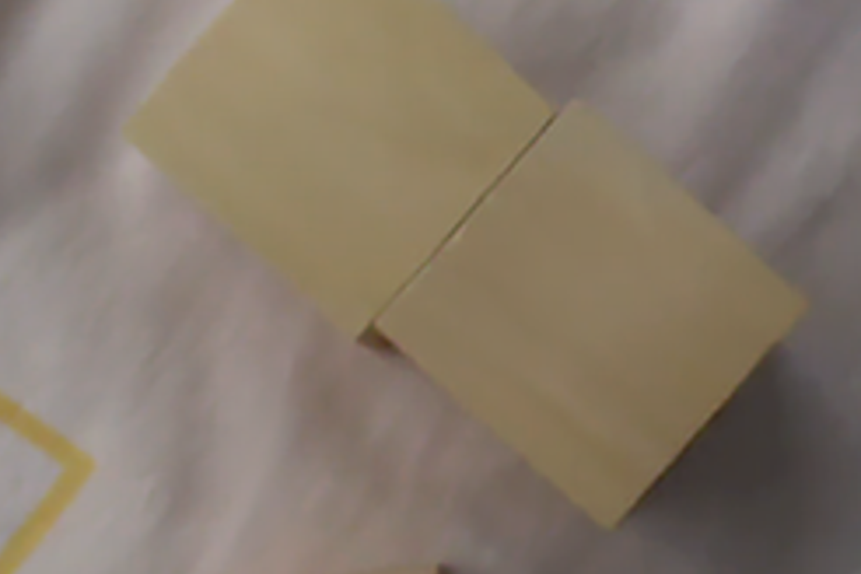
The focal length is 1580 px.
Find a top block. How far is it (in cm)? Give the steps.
Pixel: (341, 117)
Edge pixels: (223, 16), (456, 223)
Apparent size = √((456 - 223)² + (223 - 16)²) = 312 px
Physical size ≈ 5.9 cm
Depth = focal length · physical size / apparent size = 1580 · 5.9 / 312 = 29.9 cm
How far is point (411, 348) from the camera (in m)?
0.299
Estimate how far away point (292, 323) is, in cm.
35.5
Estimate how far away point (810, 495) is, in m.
0.358
